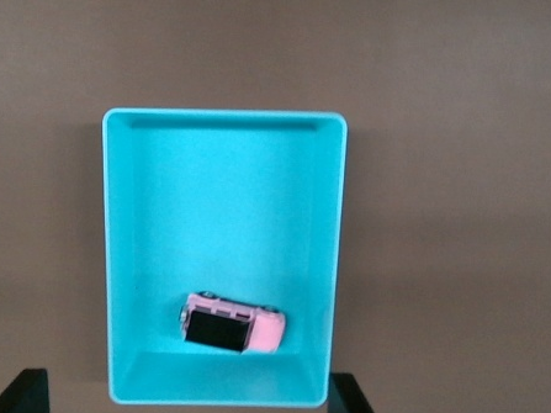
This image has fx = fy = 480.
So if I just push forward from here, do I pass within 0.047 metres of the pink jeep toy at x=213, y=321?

no

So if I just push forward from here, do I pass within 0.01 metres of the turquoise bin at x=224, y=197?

no

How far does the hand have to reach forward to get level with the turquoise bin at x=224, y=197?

Estimated 41.9 centimetres.

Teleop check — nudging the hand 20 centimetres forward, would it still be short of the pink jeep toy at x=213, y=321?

yes

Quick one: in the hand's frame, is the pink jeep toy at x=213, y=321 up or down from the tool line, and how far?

Move 11.6 centimetres down.

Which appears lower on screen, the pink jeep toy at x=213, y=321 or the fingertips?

The fingertips are lower in the image.

